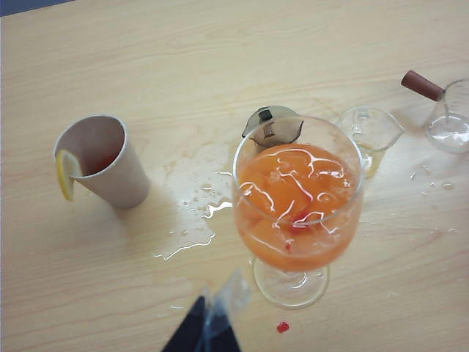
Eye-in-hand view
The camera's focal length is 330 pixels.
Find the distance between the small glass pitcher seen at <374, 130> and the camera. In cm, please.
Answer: 41.1 cm
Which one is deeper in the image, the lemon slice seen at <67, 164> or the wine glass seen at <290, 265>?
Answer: the lemon slice
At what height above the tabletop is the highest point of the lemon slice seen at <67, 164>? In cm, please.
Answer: 11.6 cm
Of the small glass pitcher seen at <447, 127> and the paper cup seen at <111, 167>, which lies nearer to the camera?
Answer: the paper cup
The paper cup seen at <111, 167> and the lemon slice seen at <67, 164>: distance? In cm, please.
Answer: 3.7 cm
